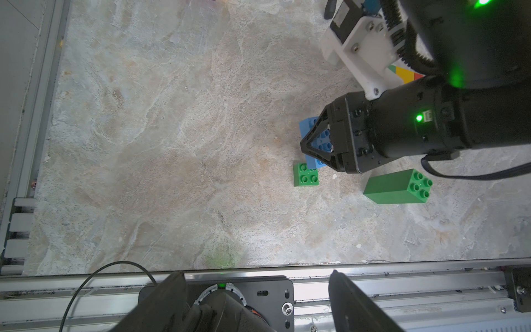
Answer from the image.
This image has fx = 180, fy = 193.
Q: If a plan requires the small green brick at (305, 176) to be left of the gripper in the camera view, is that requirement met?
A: no
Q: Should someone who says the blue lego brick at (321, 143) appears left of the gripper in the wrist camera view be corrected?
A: yes
